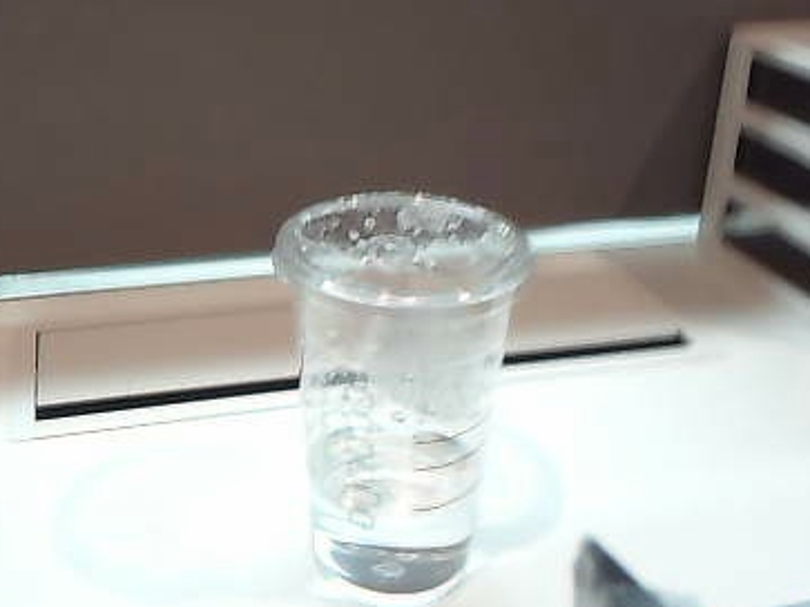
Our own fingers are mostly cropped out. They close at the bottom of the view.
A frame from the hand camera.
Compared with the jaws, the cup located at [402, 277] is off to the right.
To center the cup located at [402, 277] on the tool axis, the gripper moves 5.4 cm to the right and 12.6 cm down.
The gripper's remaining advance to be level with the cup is 23.3 cm.
